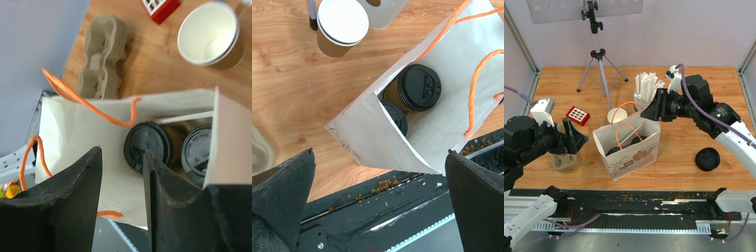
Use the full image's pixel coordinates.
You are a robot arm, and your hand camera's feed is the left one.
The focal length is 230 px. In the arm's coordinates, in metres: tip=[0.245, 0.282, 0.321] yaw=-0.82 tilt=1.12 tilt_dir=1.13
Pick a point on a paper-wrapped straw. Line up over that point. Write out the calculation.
Paper-wrapped straw: pixel (183, 116)
Where the gripper would land: (239, 150)
Offset right in the picture ≈ -0.055 m
Offset up in the picture ≈ 0.053 m
Picture right, in the arm's axes = (cos(yaw), sin(yaw)) = (cos(-0.82), sin(-0.82)) = (0.682, -0.731)
Picture up, in the arm's axes = (-sin(yaw), cos(yaw)) = (0.731, 0.682)
Move = offset right × picture right + offset up × picture up = -0.055 × (0.682, -0.731) + 0.053 × (0.731, 0.682) = (0.001, 0.076) m
Target = tip + move = (0.245, 0.282) + (0.001, 0.076) = (0.246, 0.358) m
Distance to move = √(0.001² + 0.076²) = 0.076 m
Already lined up (within 0.02 m)? 0.076 ≥ 0.02, so no
